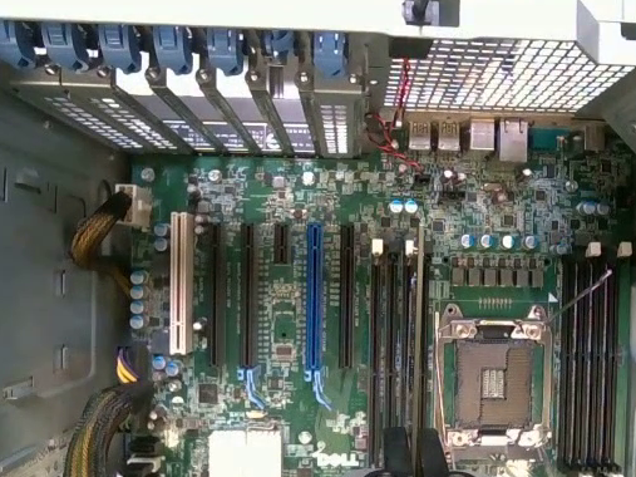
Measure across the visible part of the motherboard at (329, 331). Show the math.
Physical size: about 32.0 cm
Opposite edges: (133, 343), (627, 313)
Size in pixels = sqrt((627 - 133)^2 + (343 - 313)^2) = 495 px
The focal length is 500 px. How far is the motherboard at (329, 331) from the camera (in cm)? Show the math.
Distance from the camera = focal length * physical size / size in pixels = 500 * 32.0 / 495 = 32.3 cm
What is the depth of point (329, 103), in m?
0.217
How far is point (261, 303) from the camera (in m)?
0.314
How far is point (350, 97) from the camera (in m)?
0.210
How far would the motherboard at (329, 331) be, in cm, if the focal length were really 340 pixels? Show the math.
Distance from the camera = focal length * physical size / size in pixels = 340 * 32.0 / 495 = 22.0 cm
